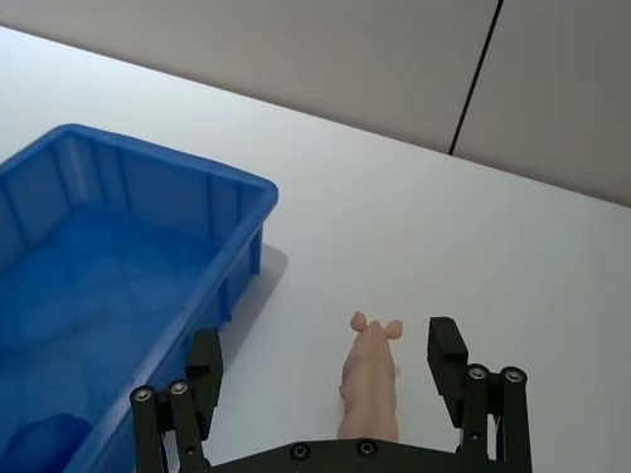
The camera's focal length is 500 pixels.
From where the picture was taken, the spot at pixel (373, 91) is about 52.7 cm away.
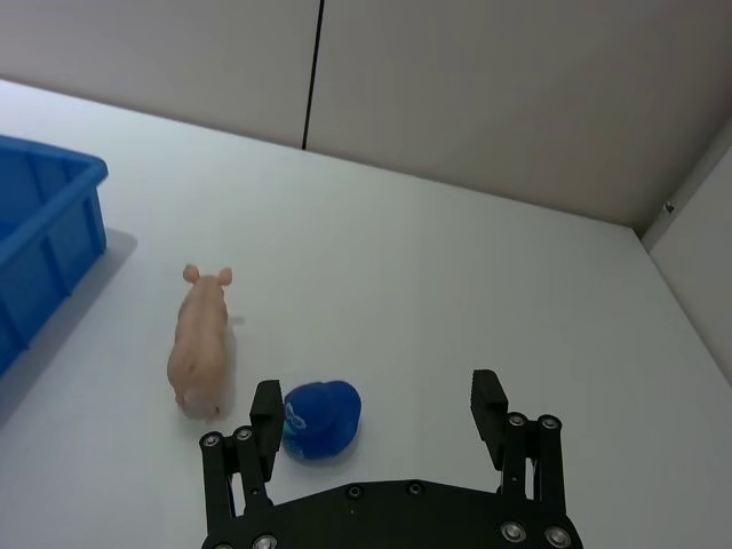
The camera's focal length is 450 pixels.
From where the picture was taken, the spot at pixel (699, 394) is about 37.1 cm away.
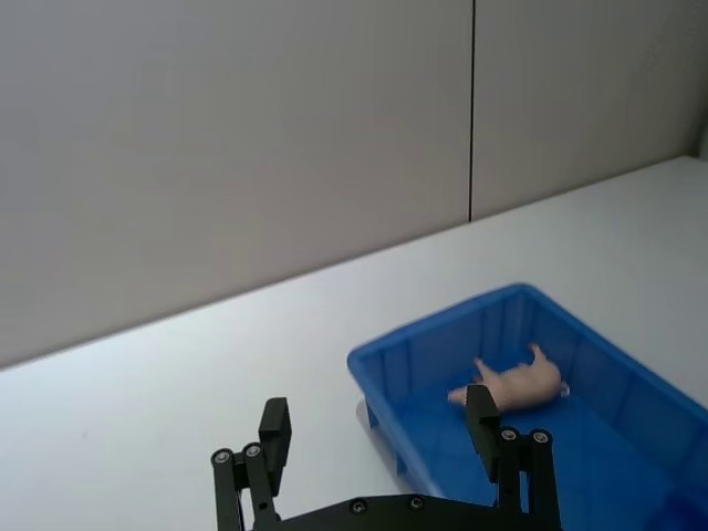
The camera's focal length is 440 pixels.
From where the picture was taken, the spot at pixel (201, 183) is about 47.6 cm away.
